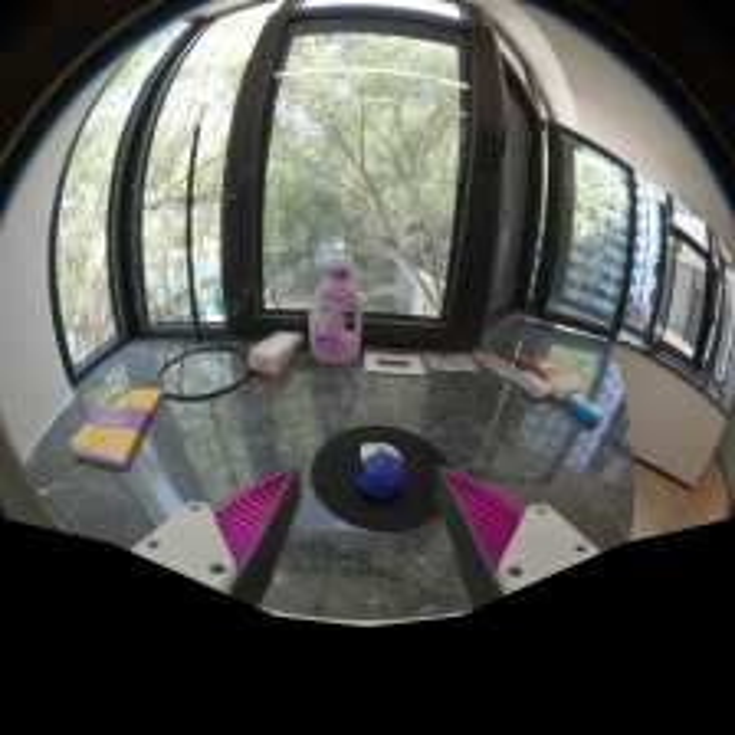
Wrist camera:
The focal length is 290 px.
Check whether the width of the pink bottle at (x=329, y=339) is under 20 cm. yes
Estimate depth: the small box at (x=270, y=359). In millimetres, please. about 624 mm
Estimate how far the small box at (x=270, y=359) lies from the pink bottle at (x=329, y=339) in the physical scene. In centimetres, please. about 15.0 cm
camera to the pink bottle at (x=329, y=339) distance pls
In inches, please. about 27.0 in
